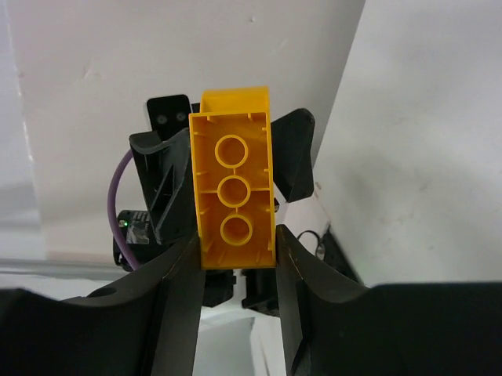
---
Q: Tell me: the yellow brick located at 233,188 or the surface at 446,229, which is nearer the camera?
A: yellow brick located at 233,188
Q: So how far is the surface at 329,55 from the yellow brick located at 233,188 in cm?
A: 54.6
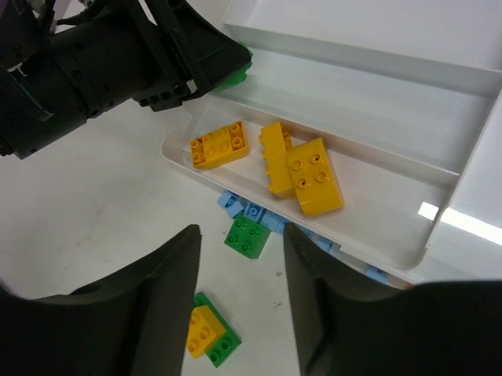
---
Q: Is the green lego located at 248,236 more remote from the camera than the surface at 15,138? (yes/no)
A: yes
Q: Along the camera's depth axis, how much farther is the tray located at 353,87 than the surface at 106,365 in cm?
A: 22.6
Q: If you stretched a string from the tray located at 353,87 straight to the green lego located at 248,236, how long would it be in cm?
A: 16.9
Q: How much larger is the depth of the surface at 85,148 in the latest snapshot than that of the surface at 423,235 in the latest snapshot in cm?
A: 18.5
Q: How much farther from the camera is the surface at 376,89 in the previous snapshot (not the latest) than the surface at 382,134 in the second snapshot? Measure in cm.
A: 16.1
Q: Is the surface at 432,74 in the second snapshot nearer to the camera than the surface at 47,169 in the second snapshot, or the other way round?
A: surface at 432,74 in the second snapshot
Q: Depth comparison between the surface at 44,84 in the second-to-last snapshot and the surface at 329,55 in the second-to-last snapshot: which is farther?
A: surface at 329,55 in the second-to-last snapshot
